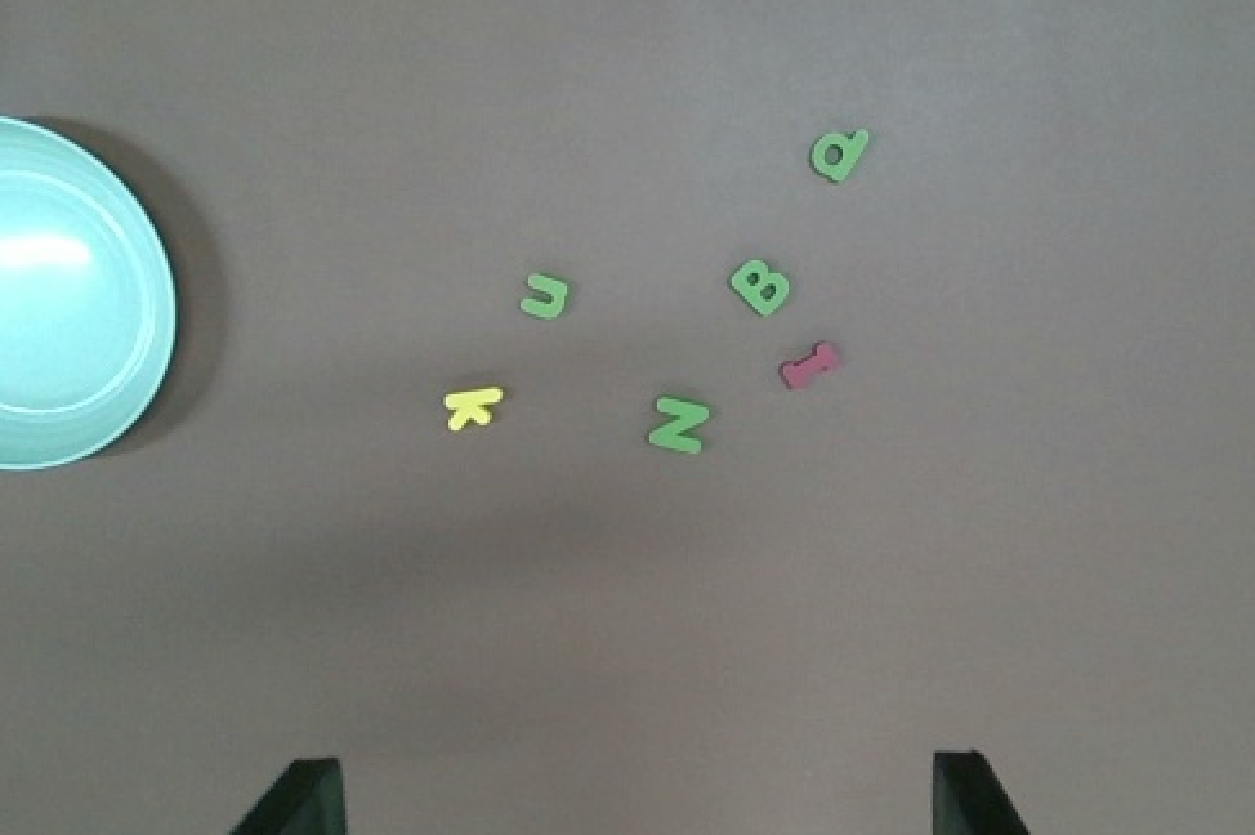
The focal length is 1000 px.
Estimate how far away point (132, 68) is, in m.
0.55
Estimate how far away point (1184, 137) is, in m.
0.57
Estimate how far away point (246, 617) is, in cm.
61.9
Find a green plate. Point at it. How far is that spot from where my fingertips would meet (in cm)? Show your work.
Where the fingertips would meet: pixel (640, 769), depth ≈ 16.4 cm
Green plate: pixel (21, 266), depth ≈ 56.9 cm
Forward = object depth - fingertip depth = 56.9 - 16.4 = 40.5 cm
Right of the fingertips ≈ -38.3 cm
Down from the fingertips ≈ -14.0 cm
Distance = √(forward² + right² + down²) = √(40.5² + (-38.3)² + (-14.0)²) = 57.5 cm
